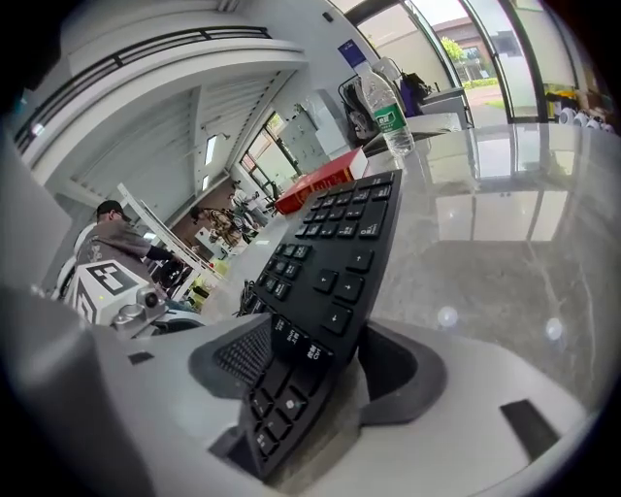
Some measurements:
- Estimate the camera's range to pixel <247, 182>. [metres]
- I'd estimate 5.311 m.
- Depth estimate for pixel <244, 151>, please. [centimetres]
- It's 465.6 cm away.
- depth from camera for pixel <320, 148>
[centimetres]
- The depth is 266.3 cm.
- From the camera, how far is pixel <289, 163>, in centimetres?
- Close to 425.9 cm.
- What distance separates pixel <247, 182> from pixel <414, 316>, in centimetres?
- About 636.2 cm.
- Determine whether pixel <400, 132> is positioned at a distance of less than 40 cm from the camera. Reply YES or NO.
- YES
